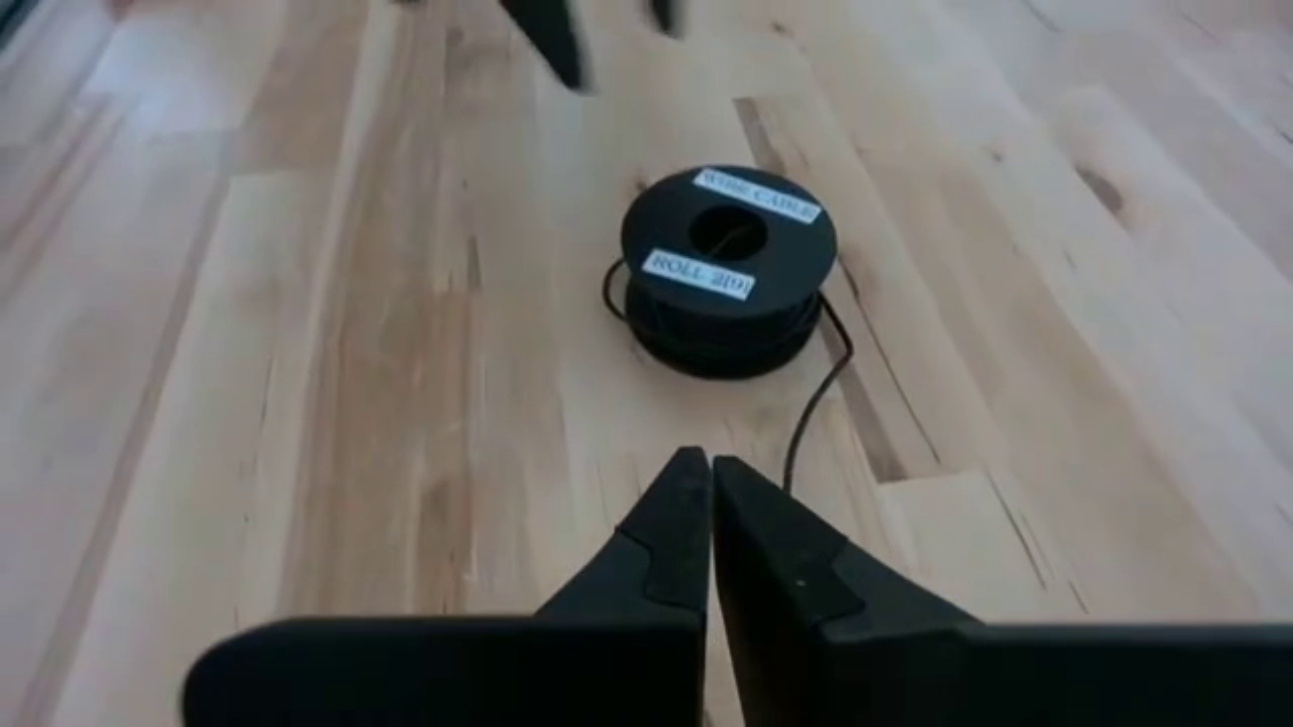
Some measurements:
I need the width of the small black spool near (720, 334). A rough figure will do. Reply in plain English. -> The span of the small black spool near (720, 334) from edge to edge is 6 centimetres.
